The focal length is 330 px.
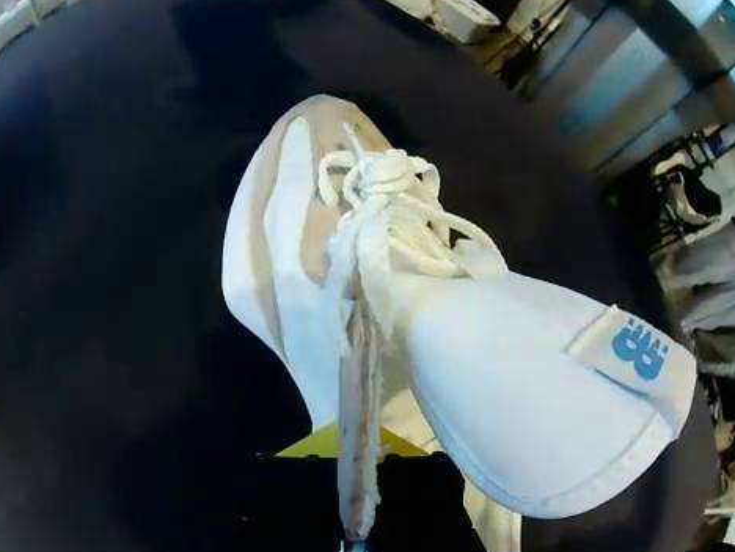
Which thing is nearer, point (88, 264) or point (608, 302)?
point (88, 264)

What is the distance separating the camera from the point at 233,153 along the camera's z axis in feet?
0.796

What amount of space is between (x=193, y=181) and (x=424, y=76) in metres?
0.276

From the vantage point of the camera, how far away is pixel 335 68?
0.997 feet

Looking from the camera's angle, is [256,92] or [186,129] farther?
[256,92]

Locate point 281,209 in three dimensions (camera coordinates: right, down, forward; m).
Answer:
(-0.033, -0.026, 0.124)

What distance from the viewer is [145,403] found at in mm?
169

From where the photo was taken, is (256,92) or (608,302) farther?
(608,302)

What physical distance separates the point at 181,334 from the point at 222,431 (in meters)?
0.069

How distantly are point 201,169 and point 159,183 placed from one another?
0.037 meters

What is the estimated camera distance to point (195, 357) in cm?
18.8

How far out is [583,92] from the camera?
1.603 feet

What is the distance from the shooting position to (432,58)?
35.2 centimetres

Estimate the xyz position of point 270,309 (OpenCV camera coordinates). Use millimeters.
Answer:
(-39, 13, 130)

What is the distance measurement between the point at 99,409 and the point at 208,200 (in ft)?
0.568

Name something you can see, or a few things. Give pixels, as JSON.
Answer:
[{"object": "shoe", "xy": [313, 257]}, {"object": "tongue", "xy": [547, 382]}, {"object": "lace", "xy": [358, 382]}]

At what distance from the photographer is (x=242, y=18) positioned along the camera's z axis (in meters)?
0.315

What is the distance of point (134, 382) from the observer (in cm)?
17.2
